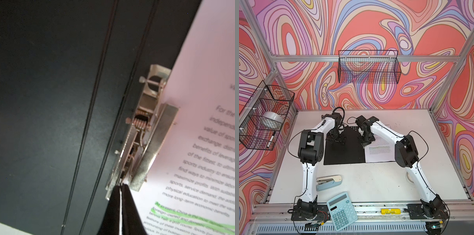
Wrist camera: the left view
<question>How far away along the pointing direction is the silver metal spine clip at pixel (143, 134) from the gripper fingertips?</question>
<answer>1.3 centimetres ahead.</answer>
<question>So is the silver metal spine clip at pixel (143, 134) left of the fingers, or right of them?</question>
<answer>It's right for the silver metal spine clip at pixel (143, 134).</answer>
